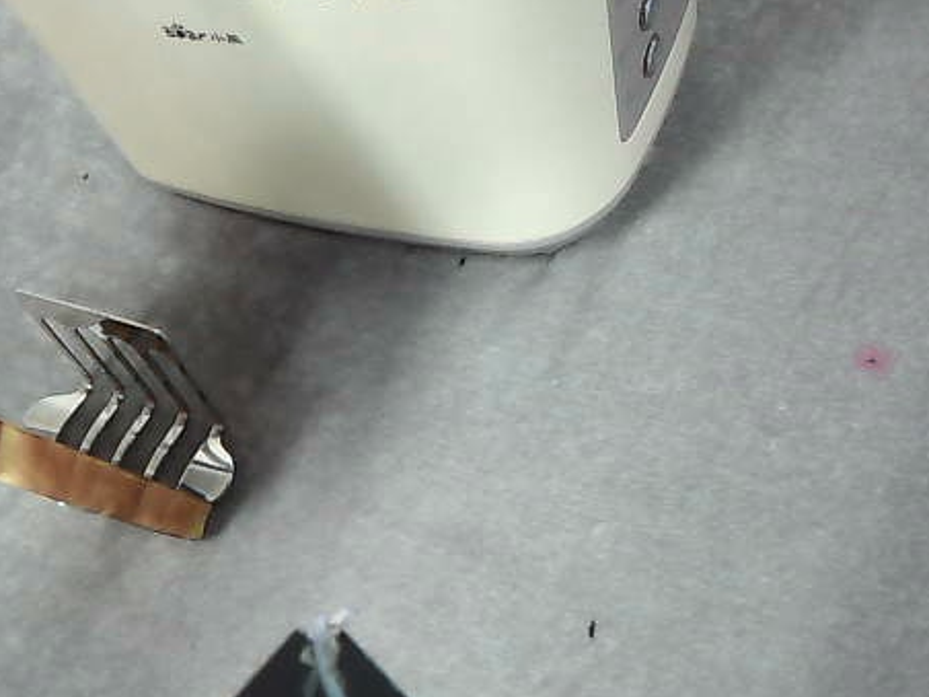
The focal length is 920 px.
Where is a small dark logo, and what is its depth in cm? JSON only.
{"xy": [179, 31], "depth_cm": 31.3}
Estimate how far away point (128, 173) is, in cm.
47.7
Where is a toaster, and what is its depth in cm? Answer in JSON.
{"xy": [471, 114], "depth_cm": 29.8}
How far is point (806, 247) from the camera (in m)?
0.34
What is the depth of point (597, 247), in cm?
37.1
